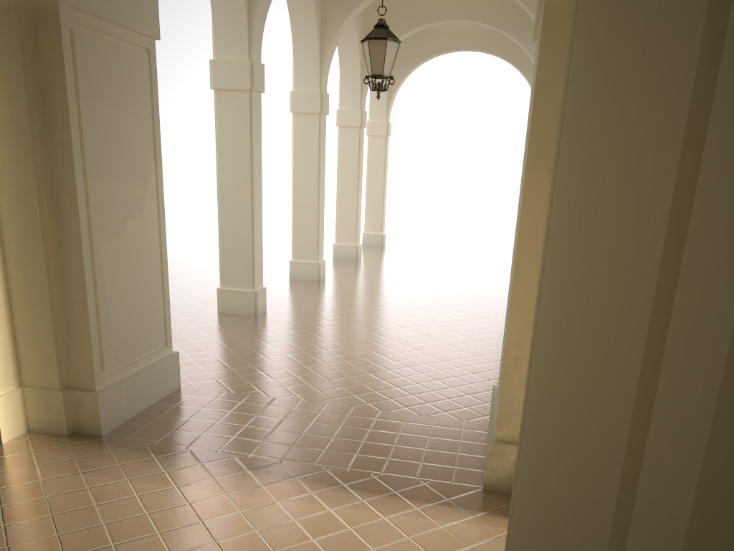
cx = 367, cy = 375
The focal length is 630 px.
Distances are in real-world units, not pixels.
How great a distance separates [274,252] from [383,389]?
12539 millimetres

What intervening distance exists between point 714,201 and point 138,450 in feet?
18.9

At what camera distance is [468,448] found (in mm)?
5927

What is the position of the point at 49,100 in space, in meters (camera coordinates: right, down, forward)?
(-2.55, -2.21, 5.03)

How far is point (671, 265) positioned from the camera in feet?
1.34

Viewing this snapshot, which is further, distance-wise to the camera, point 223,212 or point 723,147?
point 223,212

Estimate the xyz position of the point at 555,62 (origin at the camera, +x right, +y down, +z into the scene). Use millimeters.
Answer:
(1258, -2095, 4195)

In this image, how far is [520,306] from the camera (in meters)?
4.72

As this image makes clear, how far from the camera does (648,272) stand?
1.44 feet

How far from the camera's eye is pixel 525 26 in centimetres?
1540

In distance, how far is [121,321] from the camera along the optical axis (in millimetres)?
6031

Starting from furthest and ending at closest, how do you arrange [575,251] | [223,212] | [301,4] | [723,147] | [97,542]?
[301,4]
[223,212]
[97,542]
[575,251]
[723,147]

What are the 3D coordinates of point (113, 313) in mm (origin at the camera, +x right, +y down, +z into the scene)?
(-2378, -587, 5890)

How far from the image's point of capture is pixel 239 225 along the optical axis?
10.4 meters

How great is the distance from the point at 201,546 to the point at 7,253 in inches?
126

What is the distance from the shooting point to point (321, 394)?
7.17 m

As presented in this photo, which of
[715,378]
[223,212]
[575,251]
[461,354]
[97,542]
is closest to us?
[715,378]

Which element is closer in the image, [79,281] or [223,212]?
[79,281]

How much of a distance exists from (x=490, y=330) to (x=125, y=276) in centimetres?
629

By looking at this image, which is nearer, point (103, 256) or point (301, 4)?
point (103, 256)

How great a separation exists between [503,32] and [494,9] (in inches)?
22.0

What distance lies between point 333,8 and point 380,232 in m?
9.15

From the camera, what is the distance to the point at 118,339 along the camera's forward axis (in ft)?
19.7
